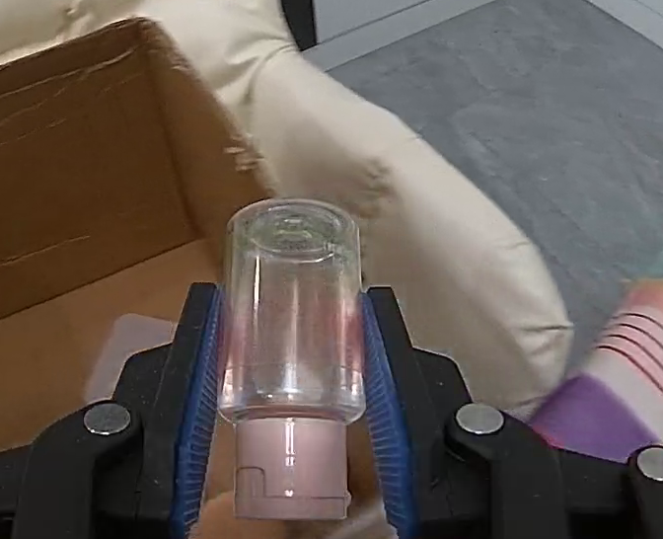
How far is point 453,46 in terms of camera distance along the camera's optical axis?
1292mm

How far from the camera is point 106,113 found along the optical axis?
0.366 meters

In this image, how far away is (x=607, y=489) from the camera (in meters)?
0.074

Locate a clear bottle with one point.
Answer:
[288,306]

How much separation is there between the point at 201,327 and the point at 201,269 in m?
0.380

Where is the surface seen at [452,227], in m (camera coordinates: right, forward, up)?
(0.073, 0.364, 0.024)

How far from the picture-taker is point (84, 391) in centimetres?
41.7

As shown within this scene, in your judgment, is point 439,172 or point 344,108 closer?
point 439,172

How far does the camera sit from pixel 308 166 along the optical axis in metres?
0.446

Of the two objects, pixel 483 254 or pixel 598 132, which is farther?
pixel 598 132

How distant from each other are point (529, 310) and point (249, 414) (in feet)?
0.849

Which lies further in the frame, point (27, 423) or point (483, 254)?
point (27, 423)

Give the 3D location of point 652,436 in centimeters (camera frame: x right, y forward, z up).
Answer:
(20.4, 34.2, -11.6)

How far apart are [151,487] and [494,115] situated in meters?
1.185

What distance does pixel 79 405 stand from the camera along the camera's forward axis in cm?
41.1

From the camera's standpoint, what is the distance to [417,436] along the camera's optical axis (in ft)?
0.272

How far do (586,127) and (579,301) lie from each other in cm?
40.5

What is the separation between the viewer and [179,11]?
0.466m
